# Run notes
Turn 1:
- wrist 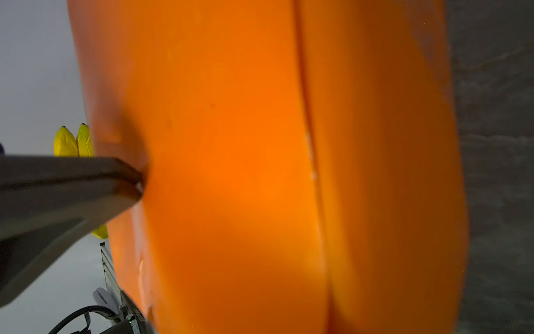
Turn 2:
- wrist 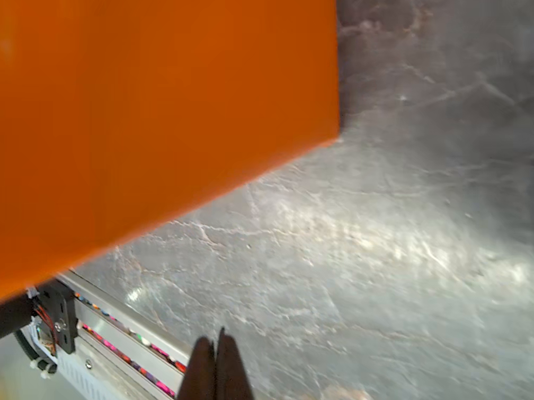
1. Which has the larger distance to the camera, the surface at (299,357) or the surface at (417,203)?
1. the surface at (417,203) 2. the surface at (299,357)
2. the surface at (299,357)
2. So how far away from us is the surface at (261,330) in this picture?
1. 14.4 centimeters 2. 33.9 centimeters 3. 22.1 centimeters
3. 22.1 centimeters
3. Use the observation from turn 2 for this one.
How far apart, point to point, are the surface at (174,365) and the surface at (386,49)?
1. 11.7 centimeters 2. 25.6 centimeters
2. 25.6 centimeters
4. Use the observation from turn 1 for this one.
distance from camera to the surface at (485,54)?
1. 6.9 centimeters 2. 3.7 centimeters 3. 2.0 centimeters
1. 6.9 centimeters
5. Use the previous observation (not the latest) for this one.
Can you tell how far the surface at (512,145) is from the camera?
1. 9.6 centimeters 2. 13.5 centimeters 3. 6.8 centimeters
3. 6.8 centimeters
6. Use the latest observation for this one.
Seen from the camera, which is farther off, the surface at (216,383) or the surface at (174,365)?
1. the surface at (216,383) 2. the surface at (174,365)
2. the surface at (174,365)
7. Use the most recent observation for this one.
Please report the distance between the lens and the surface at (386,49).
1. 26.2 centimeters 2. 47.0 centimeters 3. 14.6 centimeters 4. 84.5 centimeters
3. 14.6 centimeters
